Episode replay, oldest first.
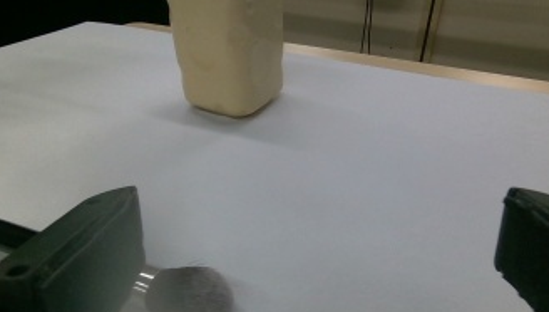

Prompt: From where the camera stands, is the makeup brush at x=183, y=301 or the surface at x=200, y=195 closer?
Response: The makeup brush at x=183, y=301.

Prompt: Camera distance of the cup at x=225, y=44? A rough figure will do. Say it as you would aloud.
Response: Thirty centimetres.

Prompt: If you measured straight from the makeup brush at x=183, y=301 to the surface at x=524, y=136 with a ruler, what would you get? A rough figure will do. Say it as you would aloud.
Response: Thirty-one centimetres.

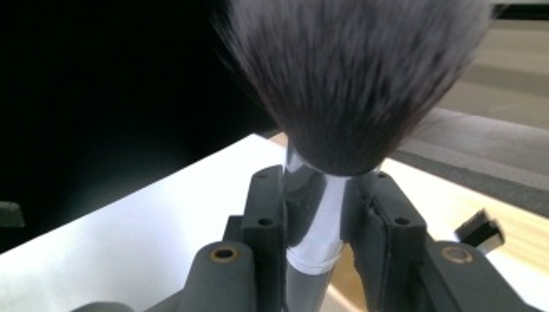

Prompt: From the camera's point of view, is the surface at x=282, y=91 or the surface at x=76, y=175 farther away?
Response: The surface at x=76, y=175.

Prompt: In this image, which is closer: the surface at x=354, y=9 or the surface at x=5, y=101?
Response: The surface at x=354, y=9.

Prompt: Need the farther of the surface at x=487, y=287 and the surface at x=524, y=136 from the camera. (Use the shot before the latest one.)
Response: The surface at x=524, y=136.

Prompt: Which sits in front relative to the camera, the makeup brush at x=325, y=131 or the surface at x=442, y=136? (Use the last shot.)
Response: The makeup brush at x=325, y=131.

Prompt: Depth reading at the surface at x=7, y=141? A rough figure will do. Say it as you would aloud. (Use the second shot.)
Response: Seventy-six centimetres.

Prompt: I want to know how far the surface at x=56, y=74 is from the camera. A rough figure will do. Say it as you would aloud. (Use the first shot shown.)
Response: Forty-six centimetres.

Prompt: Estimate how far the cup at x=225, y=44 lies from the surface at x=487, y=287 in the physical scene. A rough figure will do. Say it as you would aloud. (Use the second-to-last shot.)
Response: Twenty-five centimetres.

